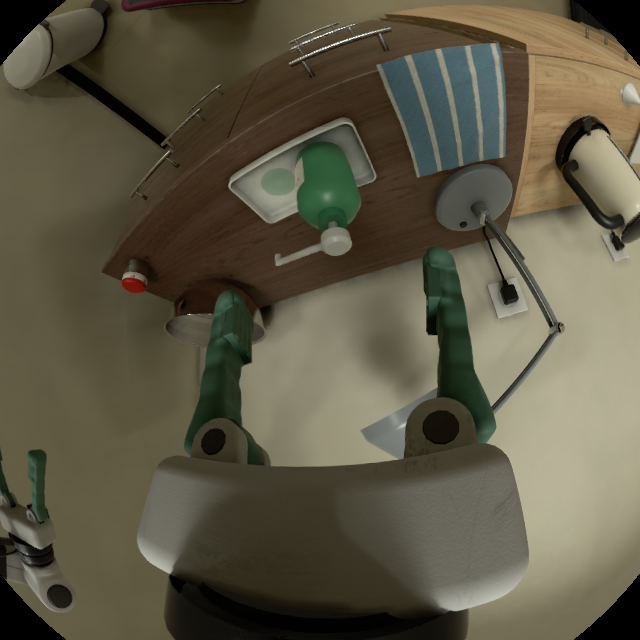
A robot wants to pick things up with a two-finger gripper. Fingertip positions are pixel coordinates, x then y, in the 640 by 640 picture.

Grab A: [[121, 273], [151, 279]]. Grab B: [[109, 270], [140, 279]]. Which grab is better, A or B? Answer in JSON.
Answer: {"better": "A", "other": "finger_hits_object"}

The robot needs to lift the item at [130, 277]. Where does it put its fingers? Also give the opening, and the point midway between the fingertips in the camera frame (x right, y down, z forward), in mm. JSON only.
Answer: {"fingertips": [[120, 271], [152, 279]], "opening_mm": 81, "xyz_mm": [-403, -98, 430]}

